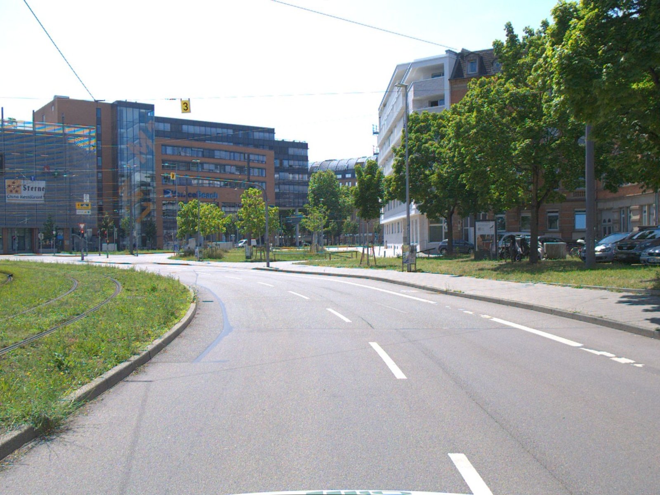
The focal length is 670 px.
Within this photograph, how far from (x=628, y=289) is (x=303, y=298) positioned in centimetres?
891

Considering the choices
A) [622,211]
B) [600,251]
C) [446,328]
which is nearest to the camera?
[446,328]

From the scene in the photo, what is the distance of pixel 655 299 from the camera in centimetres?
1566

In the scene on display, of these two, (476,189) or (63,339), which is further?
(476,189)

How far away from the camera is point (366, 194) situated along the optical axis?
39.7 meters

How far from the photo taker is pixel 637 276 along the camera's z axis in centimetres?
2095

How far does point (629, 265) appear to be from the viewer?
25.9 metres

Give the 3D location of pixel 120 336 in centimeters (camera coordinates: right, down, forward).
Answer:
(-310, 125, 982)

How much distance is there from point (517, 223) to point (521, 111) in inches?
1354

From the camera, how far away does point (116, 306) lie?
14.5 meters

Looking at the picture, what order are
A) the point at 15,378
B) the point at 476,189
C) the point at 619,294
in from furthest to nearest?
the point at 476,189 → the point at 619,294 → the point at 15,378

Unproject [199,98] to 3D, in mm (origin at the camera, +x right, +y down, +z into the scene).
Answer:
(-4170, -4551, 21250)

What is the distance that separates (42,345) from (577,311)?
11.1m

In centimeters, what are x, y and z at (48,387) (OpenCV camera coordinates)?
(-232, 111, 548)

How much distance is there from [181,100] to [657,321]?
14854 millimetres

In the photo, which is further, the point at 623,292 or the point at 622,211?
the point at 622,211

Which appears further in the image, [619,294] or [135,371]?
[619,294]

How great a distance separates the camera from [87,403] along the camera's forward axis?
575 cm

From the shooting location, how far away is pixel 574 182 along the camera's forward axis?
91.7 feet

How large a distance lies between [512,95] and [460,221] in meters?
37.1

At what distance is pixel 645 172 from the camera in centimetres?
1746

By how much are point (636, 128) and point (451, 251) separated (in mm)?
35698

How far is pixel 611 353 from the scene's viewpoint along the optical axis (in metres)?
9.93
